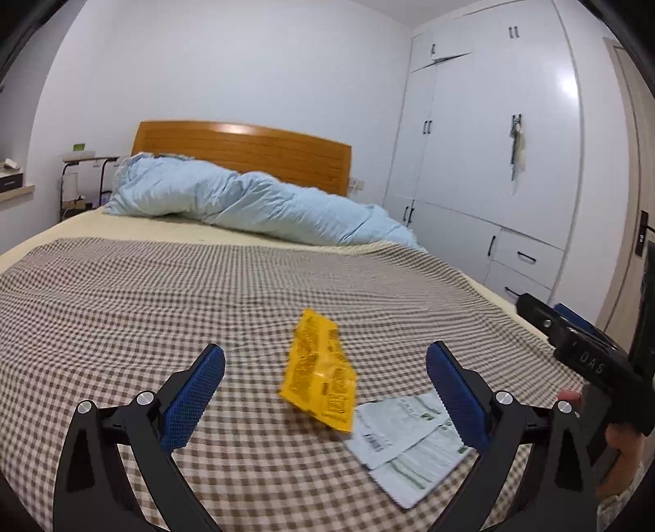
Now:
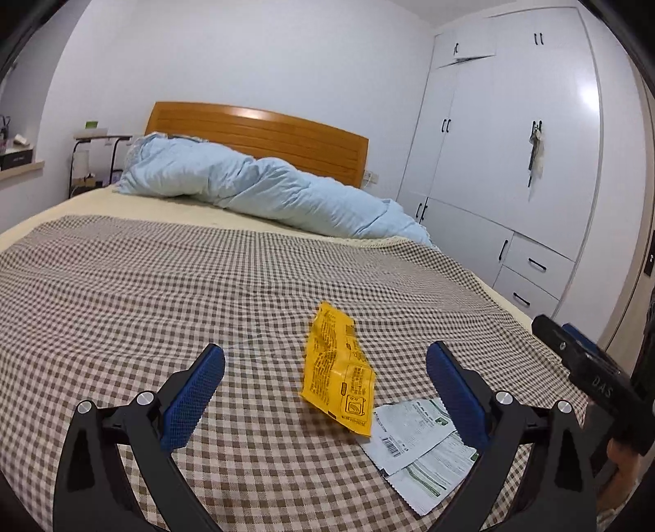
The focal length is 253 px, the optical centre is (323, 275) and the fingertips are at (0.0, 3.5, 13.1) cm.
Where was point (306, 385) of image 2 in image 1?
[287, 386]
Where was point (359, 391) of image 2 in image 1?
[340, 390]
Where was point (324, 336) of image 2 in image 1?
[306, 341]
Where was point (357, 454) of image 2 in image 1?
[340, 450]
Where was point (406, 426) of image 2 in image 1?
[389, 422]
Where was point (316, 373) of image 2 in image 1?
[297, 375]
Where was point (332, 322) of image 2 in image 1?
[315, 327]
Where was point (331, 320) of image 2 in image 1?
[314, 325]
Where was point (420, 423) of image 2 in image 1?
[405, 419]
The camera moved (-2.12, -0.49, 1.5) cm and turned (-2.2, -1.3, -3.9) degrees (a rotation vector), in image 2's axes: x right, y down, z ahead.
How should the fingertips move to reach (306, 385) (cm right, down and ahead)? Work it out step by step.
Same point in image 1: (287, 386)
Lens distortion: too large to triangulate
Estimated depth ≈ 20.3 cm
Right of the camera ≈ -1.5 cm
Down from the camera ≈ 9.5 cm
Offset = (right, down, depth) − fingertips = (-1.5, 9.5, 20.3) − (0.0, 3.5, 13.1) = (-1.5, 6.0, 7.2) cm
Between the fingers? no
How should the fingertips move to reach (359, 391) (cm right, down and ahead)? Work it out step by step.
Same point in image 1: (340, 390)
Lens distortion: too large to triangulate
Estimated depth ≈ 24.1 cm
Right of the camera ≈ 3.7 cm
Down from the camera ≈ 12.1 cm
Offset = (right, down, depth) − fingertips = (3.7, 12.1, 24.1) − (0.0, 3.5, 13.1) = (3.7, 8.6, 11.0) cm
Between the fingers? no
